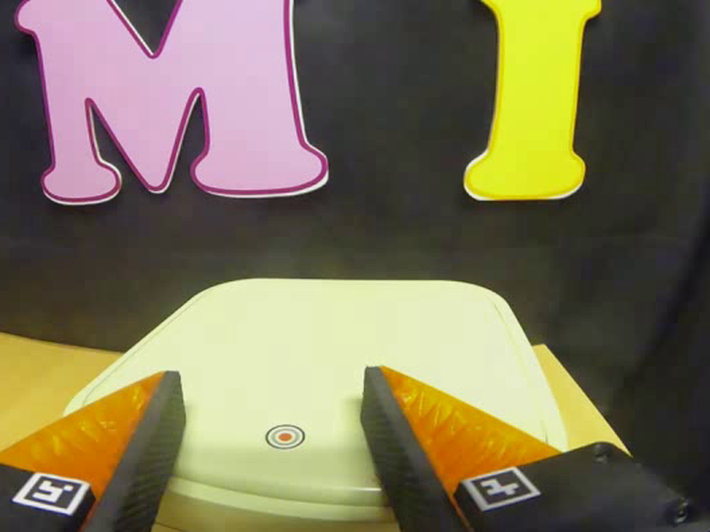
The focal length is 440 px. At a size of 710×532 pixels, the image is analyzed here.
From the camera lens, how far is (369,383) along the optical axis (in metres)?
0.15

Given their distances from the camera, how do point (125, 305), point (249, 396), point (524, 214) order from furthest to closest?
point (125, 305) → point (524, 214) → point (249, 396)

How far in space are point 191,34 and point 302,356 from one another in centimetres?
36.0

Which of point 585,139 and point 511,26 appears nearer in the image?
point 511,26

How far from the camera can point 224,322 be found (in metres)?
0.24

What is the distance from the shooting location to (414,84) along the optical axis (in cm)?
39.1

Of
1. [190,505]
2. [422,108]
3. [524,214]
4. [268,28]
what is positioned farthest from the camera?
[524,214]

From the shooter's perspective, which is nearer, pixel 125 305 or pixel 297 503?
pixel 297 503

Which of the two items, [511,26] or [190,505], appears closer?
[190,505]

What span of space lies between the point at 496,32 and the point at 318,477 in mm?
439

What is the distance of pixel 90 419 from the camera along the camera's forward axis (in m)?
0.10

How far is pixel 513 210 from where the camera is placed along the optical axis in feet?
1.57

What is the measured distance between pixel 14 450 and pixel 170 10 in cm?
43.9

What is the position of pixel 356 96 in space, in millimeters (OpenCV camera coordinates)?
(6, -187, 396)

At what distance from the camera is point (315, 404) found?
0.549ft

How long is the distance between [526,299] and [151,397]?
20.91 inches

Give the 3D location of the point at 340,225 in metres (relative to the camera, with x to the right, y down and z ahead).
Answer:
(-0.016, -0.051, 0.480)

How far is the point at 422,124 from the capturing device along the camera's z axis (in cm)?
41.6

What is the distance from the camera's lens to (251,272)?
0.52 metres

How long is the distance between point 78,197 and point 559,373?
0.73 meters

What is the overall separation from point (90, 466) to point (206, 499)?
54 mm

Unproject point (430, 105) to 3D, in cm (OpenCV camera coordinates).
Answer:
(8.2, -17.8, 40.5)

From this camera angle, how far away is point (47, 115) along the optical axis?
0.37m
